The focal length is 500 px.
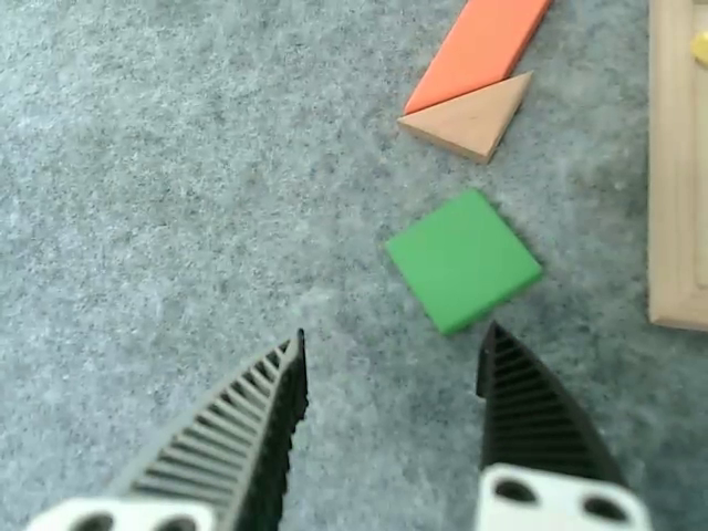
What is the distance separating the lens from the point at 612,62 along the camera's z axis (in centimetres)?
15.9

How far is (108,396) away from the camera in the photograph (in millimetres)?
175

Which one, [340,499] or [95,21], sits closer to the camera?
[340,499]

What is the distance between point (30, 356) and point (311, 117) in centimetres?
13.6

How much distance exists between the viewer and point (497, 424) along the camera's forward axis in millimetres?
93

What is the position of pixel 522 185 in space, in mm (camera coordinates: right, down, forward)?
(53, -26, 156)

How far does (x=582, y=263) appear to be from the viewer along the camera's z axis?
0.149 m

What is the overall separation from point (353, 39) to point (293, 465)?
0.147 metres

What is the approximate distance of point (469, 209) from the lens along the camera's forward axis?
0.153 metres

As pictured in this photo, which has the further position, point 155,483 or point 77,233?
point 77,233

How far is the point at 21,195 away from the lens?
0.662 ft

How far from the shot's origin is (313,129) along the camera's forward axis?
0.579ft

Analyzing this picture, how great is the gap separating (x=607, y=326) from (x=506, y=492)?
0.086m

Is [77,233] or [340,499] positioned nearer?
[340,499]

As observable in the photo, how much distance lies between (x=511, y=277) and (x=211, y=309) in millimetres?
99

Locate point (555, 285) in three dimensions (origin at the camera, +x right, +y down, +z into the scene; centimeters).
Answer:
(6.1, 0.5, 14.9)

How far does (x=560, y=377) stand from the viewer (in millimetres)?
144
